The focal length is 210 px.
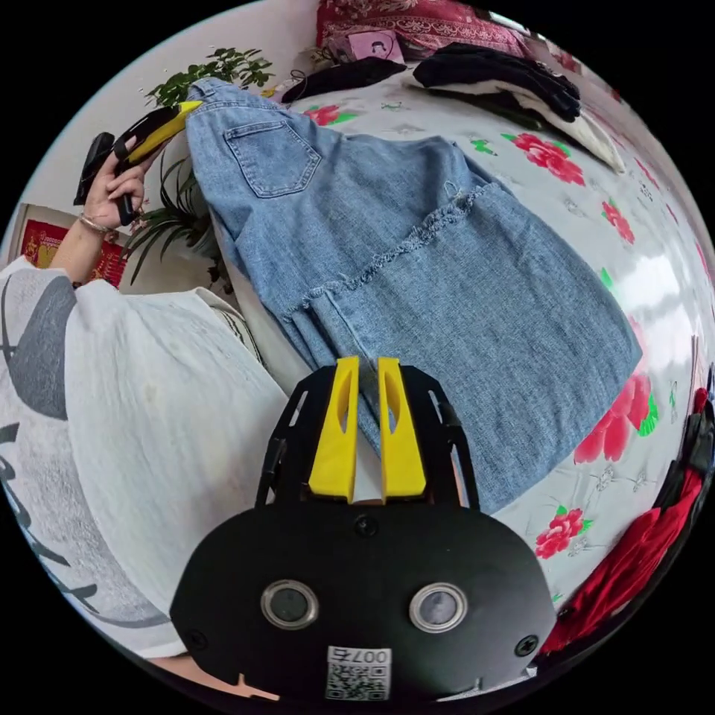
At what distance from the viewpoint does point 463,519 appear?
0.043 metres

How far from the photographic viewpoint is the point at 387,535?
0.042 metres
